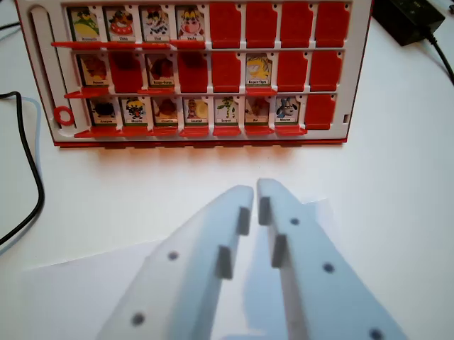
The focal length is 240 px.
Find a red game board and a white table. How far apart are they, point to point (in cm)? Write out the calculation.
Red game board: at (191, 71), depth: about 23.1 cm
White table: at (397, 177), depth: about 25.5 cm
Offset across the image: about 23.2 cm
Depth offset = 25.5 - 23.1 = 2.4 cm
Total distance = sqrt(offset across the image^2 + depth offset^2) = sqrt(23.2^2 + 2.4^2) = 23.3 cm
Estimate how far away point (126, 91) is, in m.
0.24
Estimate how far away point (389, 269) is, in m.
0.22
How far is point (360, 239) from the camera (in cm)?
22.8
